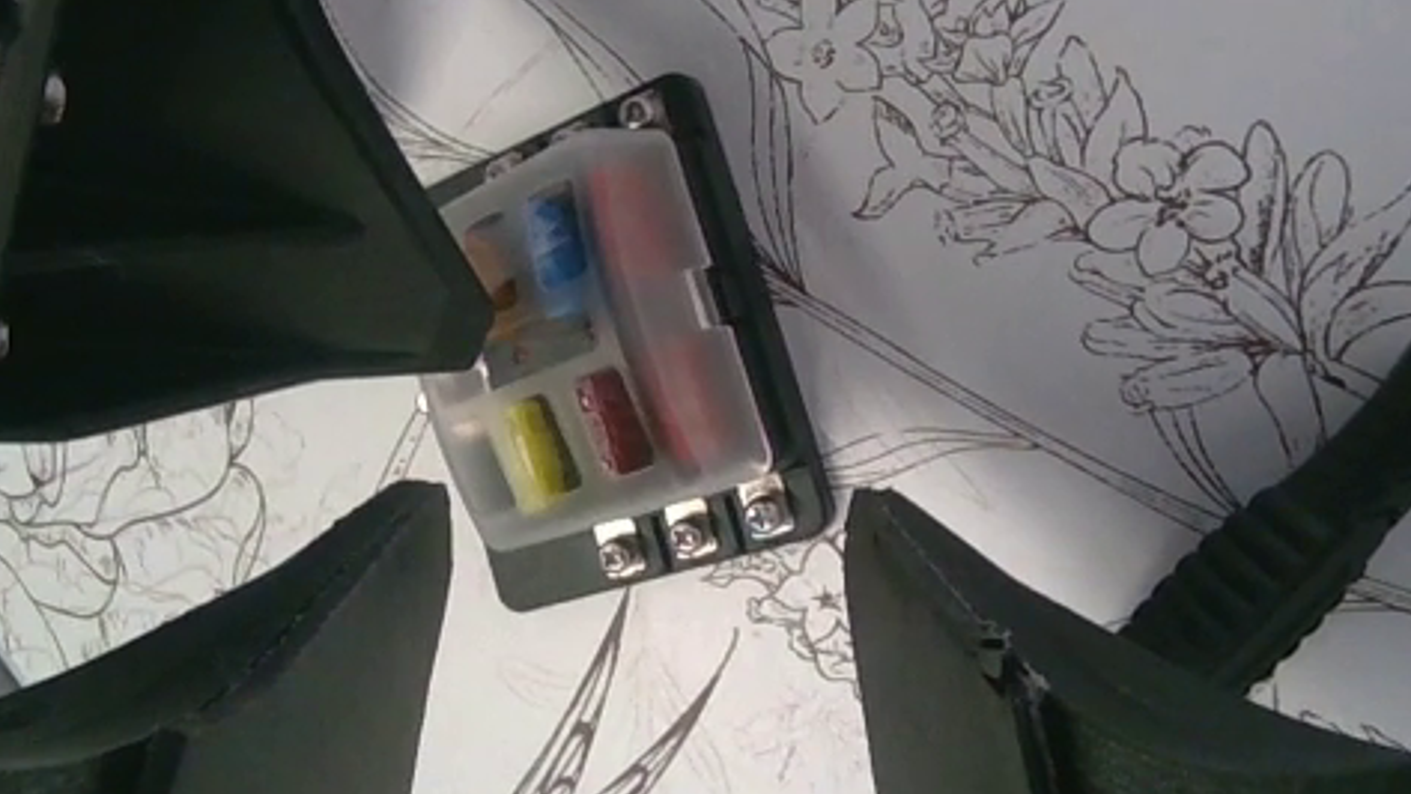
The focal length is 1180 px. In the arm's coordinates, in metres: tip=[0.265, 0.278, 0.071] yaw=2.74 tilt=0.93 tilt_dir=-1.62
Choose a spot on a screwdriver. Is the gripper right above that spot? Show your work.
Screwdriver: pixel (1254, 589)
Going straight down, the gripper lands at: (750, 474)
Gap right in the picture ≈ 0.075 m
Gap up in the picture ≈ -0.013 m
Picture right, in the arm's axes = (cos(yaw), sin(yaw)) = (cos(2.74), sin(2.74)) = (-0.920, 0.391)
Picture up, in the arm's axes = (-sin(yaw), cos(yaw)) = (-0.391, -0.920)
Move = gap right * picture right + gap up * picture up = 0.075 * (-0.920, 0.391) + (-0.013) * (-0.391, -0.920) = (-0.064, 0.041) m
Target = tip + move = (0.265, 0.278) + (-0.064, 0.041) = (0.201, 0.319) m
Length of the move = sqrt((-0.064)^2 + 0.041^2) = 0.076 m
Lined up (within 0.02 m)? 0.076 >= 0.02, so no
